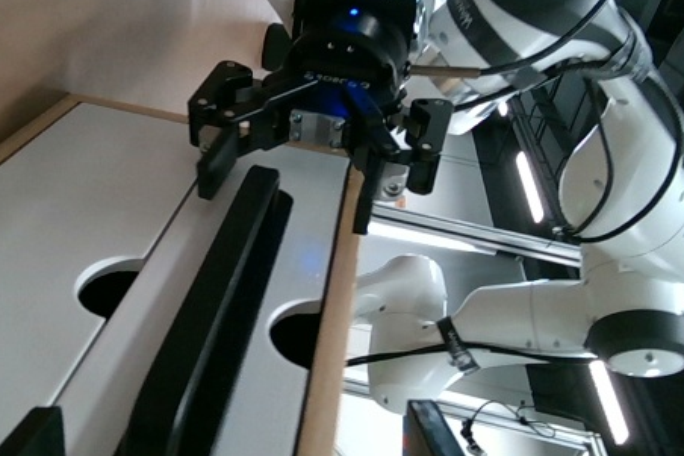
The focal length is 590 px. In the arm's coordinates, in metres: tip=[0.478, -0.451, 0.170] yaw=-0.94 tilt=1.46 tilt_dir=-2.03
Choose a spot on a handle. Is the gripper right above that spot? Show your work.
Handle: pixel (203, 353)
Where the gripper would land: (176, 400)
Offset right in the image ≈ 0.015 m
Offset up in the image ≈ -0.012 m, after correcting for the viewing angle (in raw pixels, the point is above the landing spot)
Image right, in the arm's axes = (cos(yaw), sin(yaw)) = (cos(-0.94), sin(-0.94)) = (0.590, -0.808)
Image up, in the arm's axes = (-sin(yaw), cos(yaw)) = (0.808, 0.590)
Move = offset right · image right + offset up · image up = 0.015 · (0.590, -0.808) + (-0.012) · (0.808, 0.590) = (-0.001, -0.019) m
Target = tip + move = (0.478, -0.451) + (-0.001, -0.019) = (0.477, -0.470) m
Length of the move = √((-0.001)² + (-0.019)²) = 0.019 m
Lined up (within 0.02 m)? 0.019 < 0.02, so yes
